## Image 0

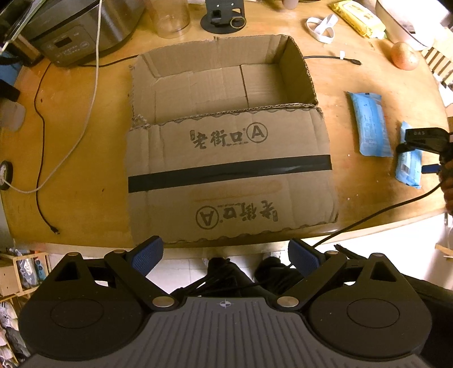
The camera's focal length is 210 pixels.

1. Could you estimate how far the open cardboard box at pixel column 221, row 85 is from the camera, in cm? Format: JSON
{"answer_cm": 31}
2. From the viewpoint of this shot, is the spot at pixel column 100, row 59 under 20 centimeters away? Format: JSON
{"answer": false}
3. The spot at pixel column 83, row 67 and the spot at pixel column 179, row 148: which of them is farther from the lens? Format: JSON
{"answer": "spot at pixel column 83, row 67"}
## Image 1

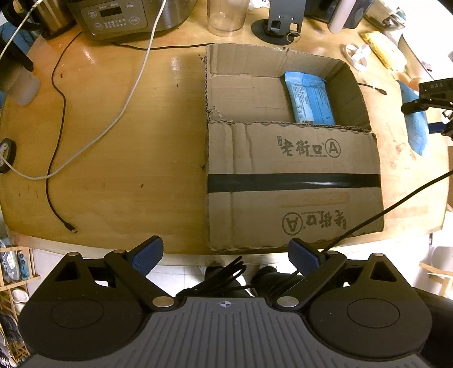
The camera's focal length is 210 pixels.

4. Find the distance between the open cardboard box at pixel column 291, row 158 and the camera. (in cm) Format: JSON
{"answer_cm": 21}
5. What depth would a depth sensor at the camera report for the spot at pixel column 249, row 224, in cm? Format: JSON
{"answer_cm": 20}
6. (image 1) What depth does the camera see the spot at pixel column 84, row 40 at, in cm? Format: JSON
{"answer_cm": 31}
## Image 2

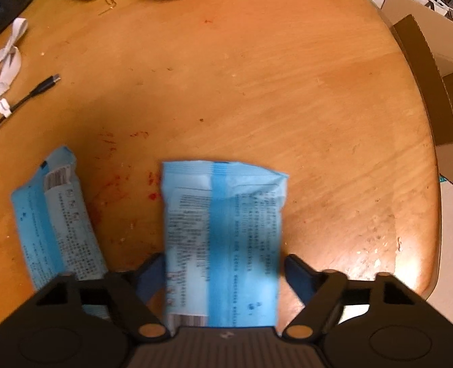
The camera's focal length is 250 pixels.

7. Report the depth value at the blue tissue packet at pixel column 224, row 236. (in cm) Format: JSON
{"answer_cm": 15}
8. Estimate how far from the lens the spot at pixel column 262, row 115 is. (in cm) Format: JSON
{"answer_cm": 18}
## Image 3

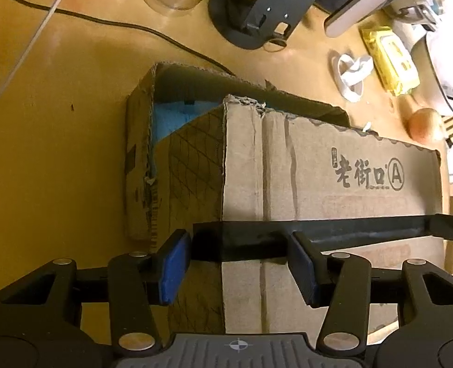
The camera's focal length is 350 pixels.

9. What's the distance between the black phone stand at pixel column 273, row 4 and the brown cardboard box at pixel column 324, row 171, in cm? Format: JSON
{"answer_cm": 25}
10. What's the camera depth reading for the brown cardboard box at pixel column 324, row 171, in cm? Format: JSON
{"answer_cm": 17}
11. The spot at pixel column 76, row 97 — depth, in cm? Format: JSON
{"answer_cm": 28}
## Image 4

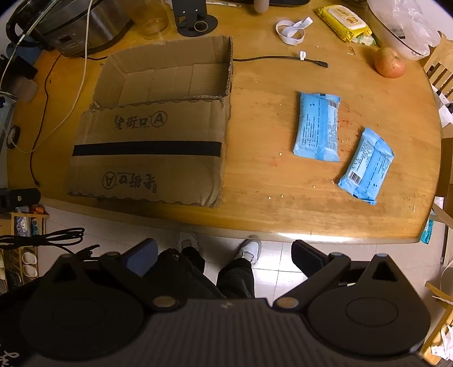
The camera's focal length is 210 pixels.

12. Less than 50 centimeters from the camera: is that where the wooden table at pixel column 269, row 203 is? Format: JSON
{"answer": true}
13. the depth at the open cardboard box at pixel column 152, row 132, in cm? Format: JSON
{"answer_cm": 25}
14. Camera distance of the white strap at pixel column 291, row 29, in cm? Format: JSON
{"answer_cm": 32}
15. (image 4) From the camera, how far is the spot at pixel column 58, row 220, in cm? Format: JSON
{"answer_cm": 116}
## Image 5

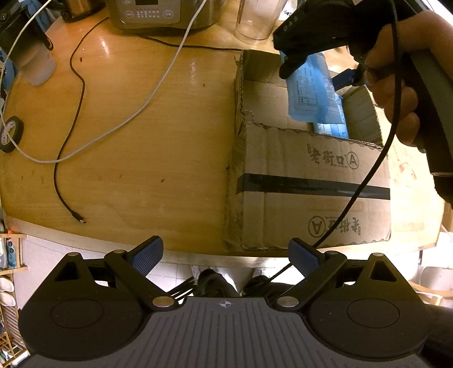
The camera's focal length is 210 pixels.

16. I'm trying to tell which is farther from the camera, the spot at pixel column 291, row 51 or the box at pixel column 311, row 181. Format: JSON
{"answer": "box at pixel column 311, row 181"}
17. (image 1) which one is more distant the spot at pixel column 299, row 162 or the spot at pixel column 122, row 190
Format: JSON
{"answer": "spot at pixel column 122, row 190"}
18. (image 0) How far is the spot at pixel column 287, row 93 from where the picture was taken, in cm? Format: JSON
{"answer_cm": 30}
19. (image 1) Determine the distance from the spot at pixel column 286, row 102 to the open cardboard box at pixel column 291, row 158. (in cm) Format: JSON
{"answer_cm": 15}
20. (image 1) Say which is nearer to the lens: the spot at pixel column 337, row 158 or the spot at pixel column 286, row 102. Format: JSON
{"answer": "spot at pixel column 337, row 158"}
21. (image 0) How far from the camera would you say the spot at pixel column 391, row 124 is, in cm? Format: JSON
{"answer_cm": 30}
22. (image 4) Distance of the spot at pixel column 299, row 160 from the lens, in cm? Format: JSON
{"answer_cm": 31}
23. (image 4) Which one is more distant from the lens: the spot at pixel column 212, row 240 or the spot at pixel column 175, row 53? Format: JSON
{"answer": "spot at pixel column 212, row 240"}
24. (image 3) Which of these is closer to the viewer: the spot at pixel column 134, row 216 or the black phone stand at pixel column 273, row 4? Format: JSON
{"answer": "spot at pixel column 134, row 216"}
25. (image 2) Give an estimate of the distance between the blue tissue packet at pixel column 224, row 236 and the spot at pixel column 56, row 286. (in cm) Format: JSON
{"answer_cm": 10}
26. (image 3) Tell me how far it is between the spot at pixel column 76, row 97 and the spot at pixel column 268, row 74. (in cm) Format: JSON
{"answer_cm": 24}
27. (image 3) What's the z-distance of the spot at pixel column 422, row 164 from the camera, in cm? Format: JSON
{"answer_cm": 25}
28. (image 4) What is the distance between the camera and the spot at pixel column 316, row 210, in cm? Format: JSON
{"answer_cm": 30}
